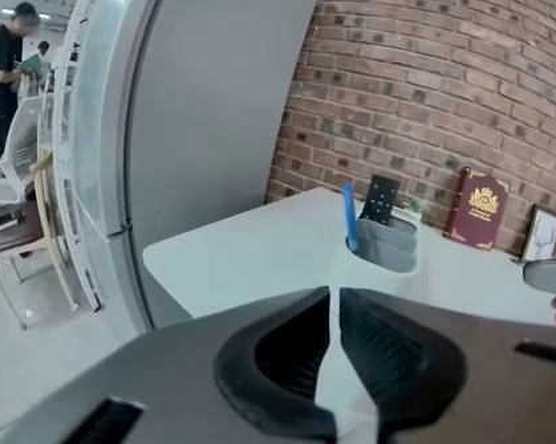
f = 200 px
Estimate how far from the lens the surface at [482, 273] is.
The estimated depth of the surface at [482, 273] from the camera is 309 mm.

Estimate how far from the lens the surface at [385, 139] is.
The estimated depth of the surface at [385, 139] from the camera is 555 mm.

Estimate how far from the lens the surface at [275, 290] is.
The estimated depth of the surface at [275, 290] from the camera is 256 mm.

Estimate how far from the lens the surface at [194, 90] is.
The estimated depth of the surface at [194, 90] from the camera is 371 mm.

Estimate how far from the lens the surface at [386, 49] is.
The estimated depth of the surface at [386, 49] from the camera is 449 mm.

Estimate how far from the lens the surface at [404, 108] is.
The estimated depth of the surface at [404, 108] from the camera is 488 mm.

